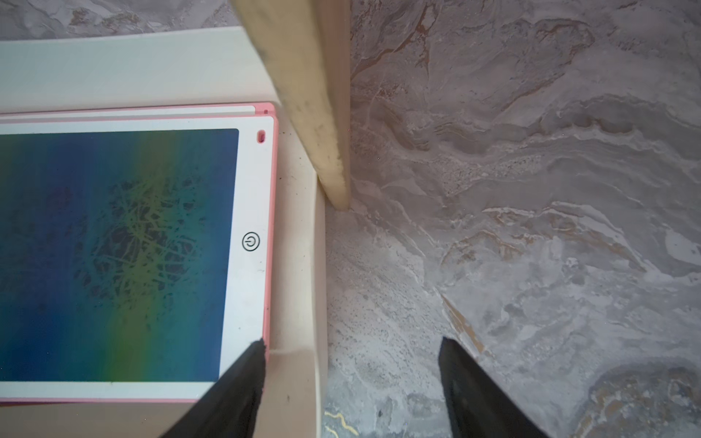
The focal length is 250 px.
Depth to the tablet @ <137, 195>, please.
[A] 0.18 metres
[B] 0.32 metres
[C] 0.11 metres
[A]
What left-right shift would put the TCP in line with the tablet @ <137, 195>?
[A] right: 0.16 metres
[B] left: 0.16 metres
[B]
